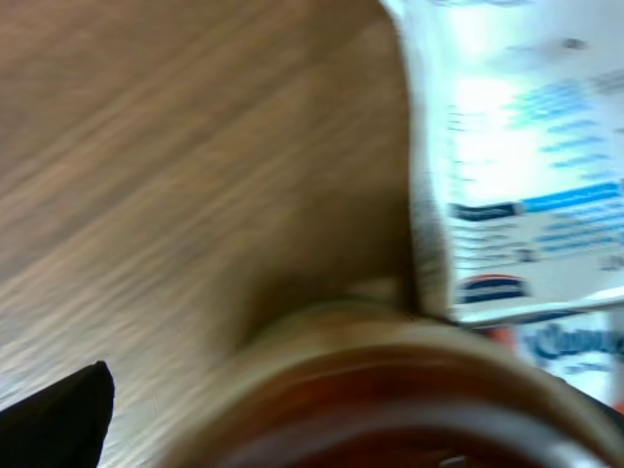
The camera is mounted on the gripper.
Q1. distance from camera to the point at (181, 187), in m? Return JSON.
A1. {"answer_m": 0.133}

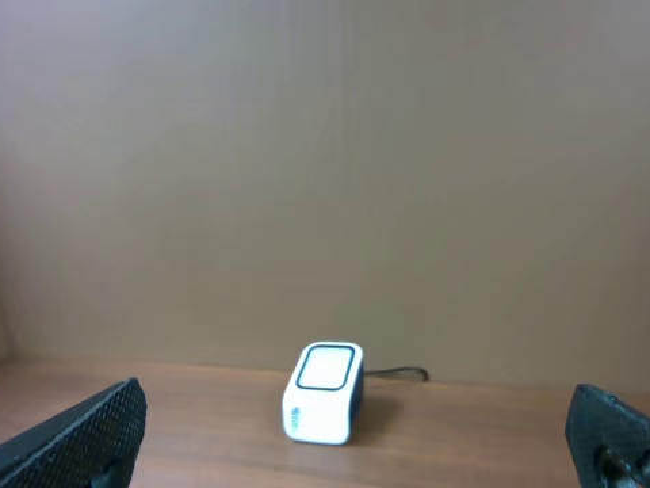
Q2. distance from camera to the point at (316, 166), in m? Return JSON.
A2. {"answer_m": 0.652}

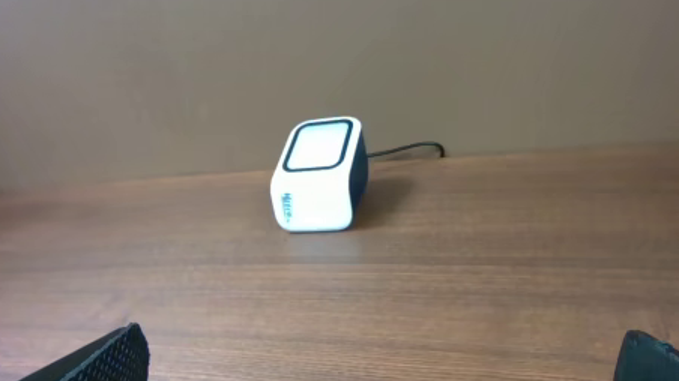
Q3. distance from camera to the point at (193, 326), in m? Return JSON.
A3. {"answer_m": 0.435}

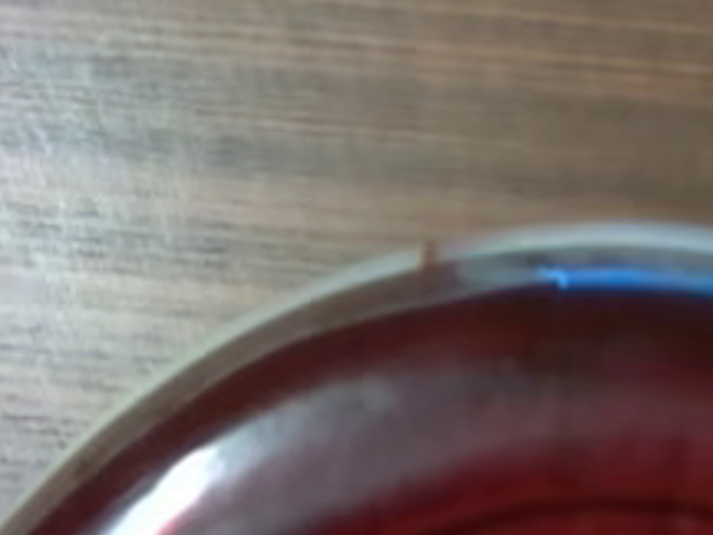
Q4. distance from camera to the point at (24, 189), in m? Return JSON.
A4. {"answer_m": 0.144}

